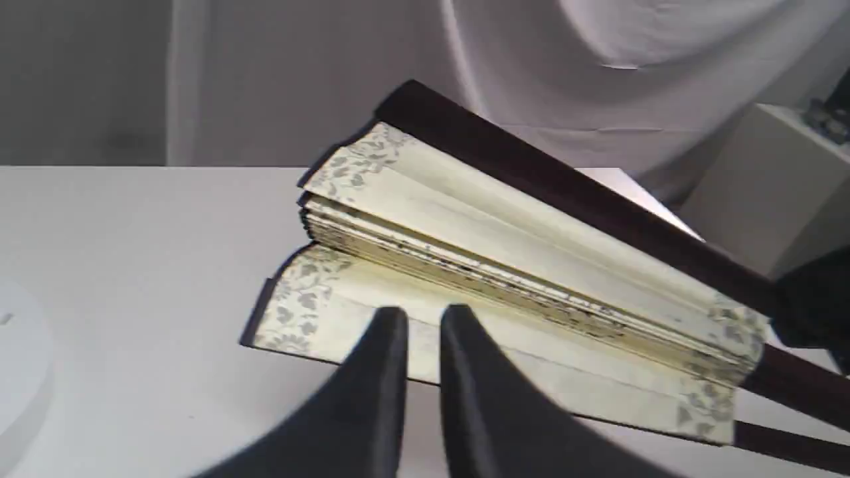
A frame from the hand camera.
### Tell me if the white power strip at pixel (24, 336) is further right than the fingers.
no

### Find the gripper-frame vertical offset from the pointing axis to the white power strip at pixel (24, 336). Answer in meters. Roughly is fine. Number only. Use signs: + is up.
-0.09

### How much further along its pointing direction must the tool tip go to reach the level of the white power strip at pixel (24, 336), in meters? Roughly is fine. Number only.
0.15

